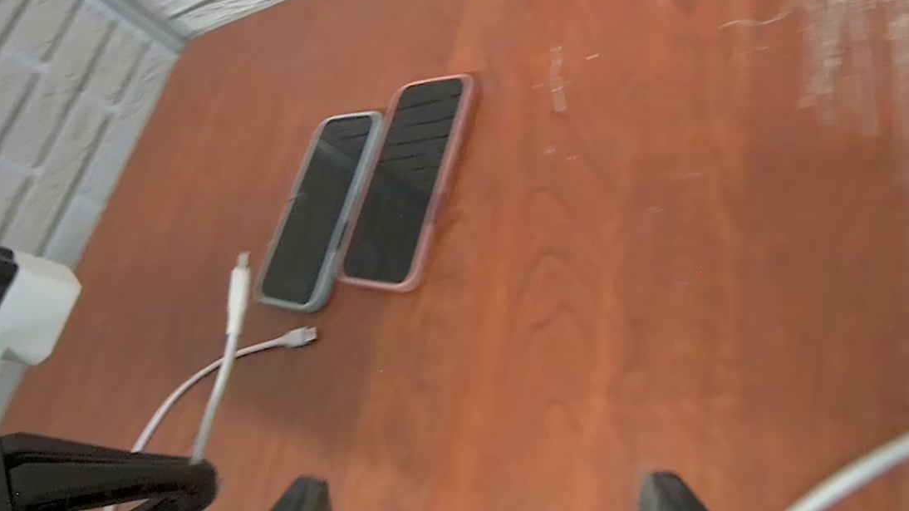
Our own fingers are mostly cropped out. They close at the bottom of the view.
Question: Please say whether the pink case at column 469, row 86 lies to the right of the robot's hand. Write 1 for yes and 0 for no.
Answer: 0

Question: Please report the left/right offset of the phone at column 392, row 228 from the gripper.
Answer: left 7.0 cm

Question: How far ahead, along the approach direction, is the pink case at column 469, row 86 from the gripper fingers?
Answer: 33.2 cm

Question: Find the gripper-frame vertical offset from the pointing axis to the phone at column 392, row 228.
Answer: down 10.3 cm

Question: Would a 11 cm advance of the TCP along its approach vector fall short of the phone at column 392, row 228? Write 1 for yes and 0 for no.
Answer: 1

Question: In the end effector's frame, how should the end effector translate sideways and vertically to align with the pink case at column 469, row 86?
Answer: left 2.0 cm, then down 3.0 cm

